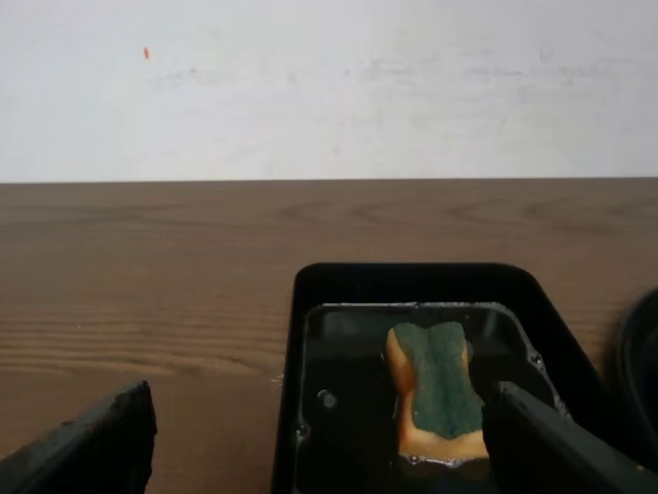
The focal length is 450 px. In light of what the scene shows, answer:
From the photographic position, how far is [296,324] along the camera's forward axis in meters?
0.34

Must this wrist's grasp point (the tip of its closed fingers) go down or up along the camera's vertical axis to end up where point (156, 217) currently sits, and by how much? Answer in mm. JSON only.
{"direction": "up", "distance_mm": 69}

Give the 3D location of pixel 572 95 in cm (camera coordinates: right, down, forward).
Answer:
(30.3, -18.9, 55.8)

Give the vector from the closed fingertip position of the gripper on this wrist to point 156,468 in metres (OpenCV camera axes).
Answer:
(-0.096, 0.093, 0.156)

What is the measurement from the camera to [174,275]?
0.42 m

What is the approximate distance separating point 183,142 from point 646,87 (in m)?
0.59

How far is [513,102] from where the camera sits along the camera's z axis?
22.03 inches

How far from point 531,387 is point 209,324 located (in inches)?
9.54

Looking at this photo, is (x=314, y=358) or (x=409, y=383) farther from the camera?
(x=314, y=358)

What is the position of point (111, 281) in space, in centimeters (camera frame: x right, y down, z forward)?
(-20.2, 3.2, 40.7)

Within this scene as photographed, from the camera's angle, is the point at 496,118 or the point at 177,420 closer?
the point at 177,420

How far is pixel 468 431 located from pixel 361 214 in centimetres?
31.6

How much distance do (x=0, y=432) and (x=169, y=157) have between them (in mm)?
398

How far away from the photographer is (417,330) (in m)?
0.31

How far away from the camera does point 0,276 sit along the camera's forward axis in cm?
41.5

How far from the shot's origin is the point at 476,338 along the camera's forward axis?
1.119ft

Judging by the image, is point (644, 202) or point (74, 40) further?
point (644, 202)

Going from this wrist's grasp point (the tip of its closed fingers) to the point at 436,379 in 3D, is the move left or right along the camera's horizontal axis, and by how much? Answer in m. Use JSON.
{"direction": "right", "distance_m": 0.068}

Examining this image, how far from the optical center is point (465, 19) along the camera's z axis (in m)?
0.51

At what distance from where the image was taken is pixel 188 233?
48.6 cm

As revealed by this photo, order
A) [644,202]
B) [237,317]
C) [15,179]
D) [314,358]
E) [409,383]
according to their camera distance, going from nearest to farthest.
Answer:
[409,383] → [314,358] → [237,317] → [644,202] → [15,179]

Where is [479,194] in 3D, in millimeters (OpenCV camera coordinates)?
(192, -68, 575)

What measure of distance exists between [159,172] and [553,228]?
0.50m

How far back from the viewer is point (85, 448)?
0.07m

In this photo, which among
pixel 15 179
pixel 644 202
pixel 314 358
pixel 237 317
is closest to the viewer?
pixel 314 358

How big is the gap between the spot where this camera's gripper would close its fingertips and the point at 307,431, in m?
0.19

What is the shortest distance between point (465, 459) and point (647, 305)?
209mm
